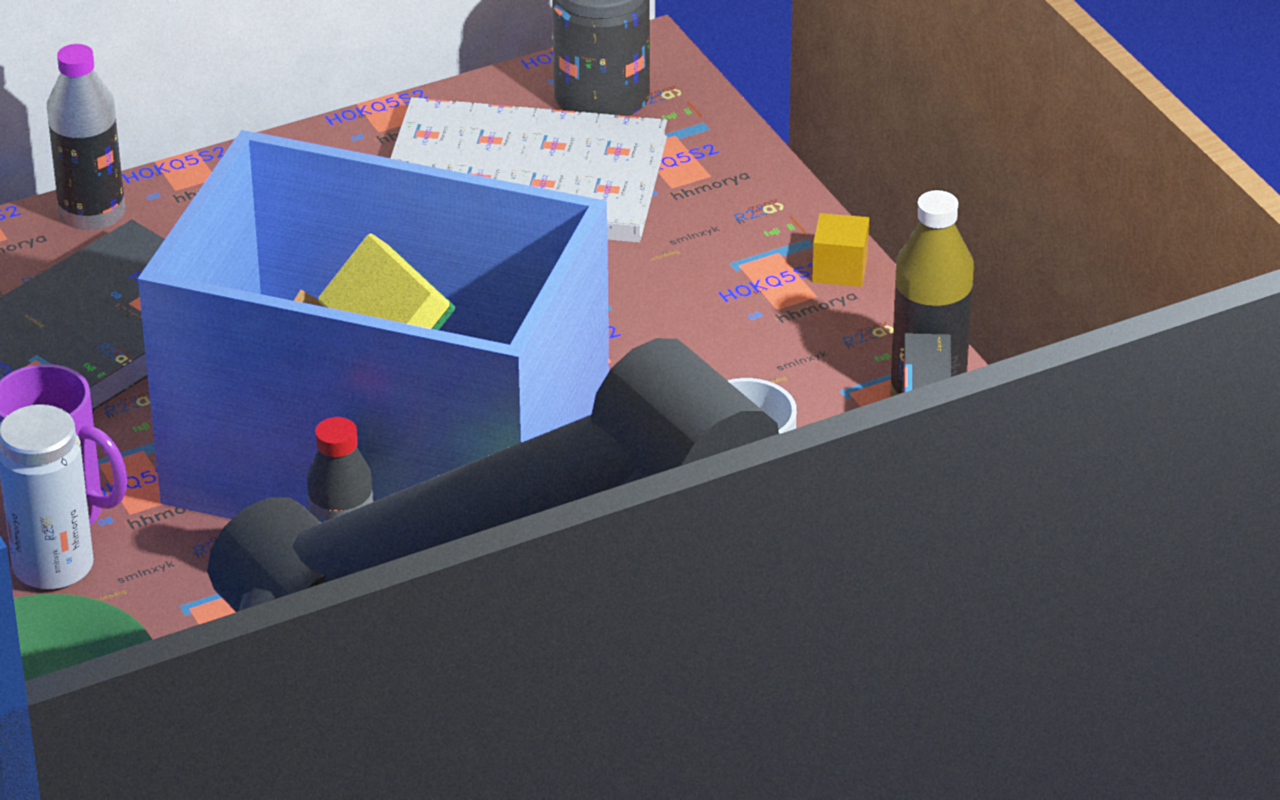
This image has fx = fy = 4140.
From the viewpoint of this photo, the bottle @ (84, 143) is 3.43 metres away.
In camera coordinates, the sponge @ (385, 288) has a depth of 3.11 metres.
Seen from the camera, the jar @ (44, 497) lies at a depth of 3.07 metres.
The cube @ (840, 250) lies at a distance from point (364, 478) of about 0.53 metres.
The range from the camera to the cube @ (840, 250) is 3.40 metres.
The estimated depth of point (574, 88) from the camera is 3.59 metres.
